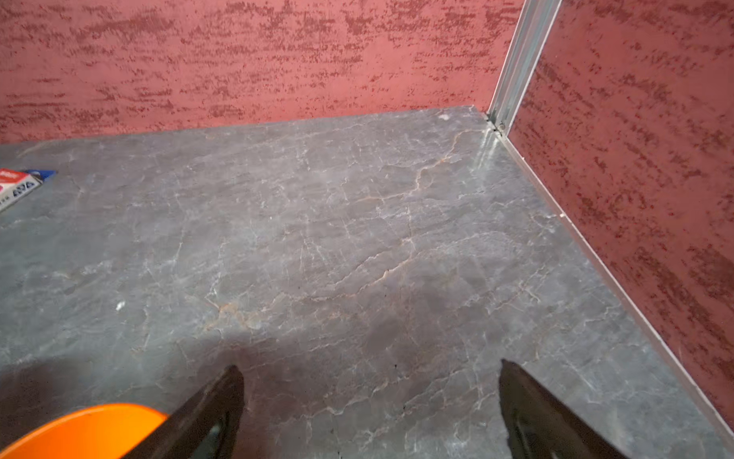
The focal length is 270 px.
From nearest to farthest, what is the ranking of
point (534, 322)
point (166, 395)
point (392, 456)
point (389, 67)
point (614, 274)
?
1. point (392, 456)
2. point (166, 395)
3. point (534, 322)
4. point (614, 274)
5. point (389, 67)

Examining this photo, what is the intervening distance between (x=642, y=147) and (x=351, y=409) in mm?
358

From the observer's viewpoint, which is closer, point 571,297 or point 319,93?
point 571,297

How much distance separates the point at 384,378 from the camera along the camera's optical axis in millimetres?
204

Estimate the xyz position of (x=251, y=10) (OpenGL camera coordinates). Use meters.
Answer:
(-0.150, 0.265, -0.344)

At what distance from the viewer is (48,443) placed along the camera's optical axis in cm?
12.3

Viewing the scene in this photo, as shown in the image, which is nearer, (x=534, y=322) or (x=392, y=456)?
(x=392, y=456)

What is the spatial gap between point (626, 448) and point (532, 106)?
0.403 m

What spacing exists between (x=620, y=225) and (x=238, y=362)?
405 mm

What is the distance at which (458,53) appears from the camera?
40.9 cm

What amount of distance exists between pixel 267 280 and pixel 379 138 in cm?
24.9

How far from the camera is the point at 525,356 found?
21.3 centimetres

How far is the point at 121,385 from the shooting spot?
201 mm

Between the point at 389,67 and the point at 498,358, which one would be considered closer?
the point at 498,358

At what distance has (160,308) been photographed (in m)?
0.237

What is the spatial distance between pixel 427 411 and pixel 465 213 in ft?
0.625

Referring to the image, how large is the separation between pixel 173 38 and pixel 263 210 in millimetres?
262

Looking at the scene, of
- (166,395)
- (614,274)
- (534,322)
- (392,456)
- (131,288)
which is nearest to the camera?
(392,456)

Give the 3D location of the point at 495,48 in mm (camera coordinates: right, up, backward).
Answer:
(197, 259, -410)

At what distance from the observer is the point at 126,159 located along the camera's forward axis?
0.366 metres

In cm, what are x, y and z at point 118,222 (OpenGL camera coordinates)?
(-27.9, 0.7, -29.9)

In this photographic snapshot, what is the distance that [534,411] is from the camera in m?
0.076

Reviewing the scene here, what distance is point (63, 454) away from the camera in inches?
4.99
